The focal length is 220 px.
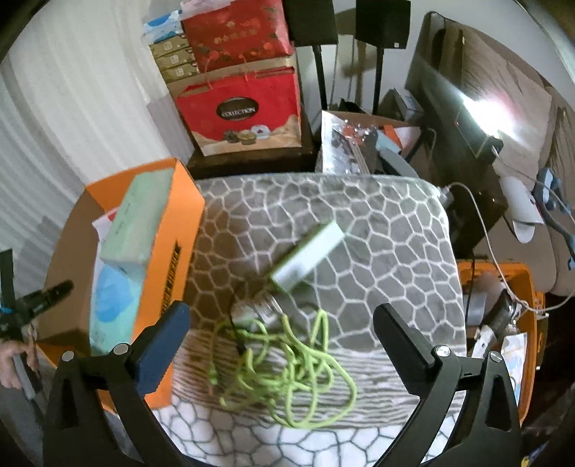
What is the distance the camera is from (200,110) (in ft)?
1.663

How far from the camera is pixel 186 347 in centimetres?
22.1

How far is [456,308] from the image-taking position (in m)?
0.198

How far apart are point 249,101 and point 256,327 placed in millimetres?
531

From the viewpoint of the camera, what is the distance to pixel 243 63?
18.26 inches

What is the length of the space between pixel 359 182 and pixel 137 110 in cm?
52.5

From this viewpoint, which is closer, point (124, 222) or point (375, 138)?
point (124, 222)

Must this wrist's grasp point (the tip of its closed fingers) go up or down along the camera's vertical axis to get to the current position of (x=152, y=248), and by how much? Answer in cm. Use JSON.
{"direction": "up", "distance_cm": 2.8}

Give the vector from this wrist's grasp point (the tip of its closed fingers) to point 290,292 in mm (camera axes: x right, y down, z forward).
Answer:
(9, 23, 113)

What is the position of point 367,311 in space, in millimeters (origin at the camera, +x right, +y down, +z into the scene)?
(93, 79, 219)

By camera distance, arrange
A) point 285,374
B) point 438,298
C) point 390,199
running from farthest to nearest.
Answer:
point 390,199 → point 438,298 → point 285,374

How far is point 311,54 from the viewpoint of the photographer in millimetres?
672

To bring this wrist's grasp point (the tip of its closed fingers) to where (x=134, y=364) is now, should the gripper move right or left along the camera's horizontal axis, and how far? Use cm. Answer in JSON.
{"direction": "left", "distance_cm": 5.3}

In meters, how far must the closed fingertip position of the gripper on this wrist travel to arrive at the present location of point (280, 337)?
0.102

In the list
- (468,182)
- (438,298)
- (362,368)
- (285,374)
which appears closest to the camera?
(285,374)

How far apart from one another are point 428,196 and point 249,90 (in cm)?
47.0

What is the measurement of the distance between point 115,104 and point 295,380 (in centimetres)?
60.6

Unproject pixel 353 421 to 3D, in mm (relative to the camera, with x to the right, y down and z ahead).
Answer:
(72, 185, 159)

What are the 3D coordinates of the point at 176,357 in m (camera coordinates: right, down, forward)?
(-0.125, 0.141, 0.216)

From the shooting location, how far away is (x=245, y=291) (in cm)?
24.9

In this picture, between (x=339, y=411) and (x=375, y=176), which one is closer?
(x=339, y=411)

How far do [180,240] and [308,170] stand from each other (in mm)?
516

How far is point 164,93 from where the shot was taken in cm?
50.7

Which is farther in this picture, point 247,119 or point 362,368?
point 247,119

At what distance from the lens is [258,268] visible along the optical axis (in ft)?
0.857

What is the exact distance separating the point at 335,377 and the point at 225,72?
0.711m

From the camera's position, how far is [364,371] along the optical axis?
0.187m
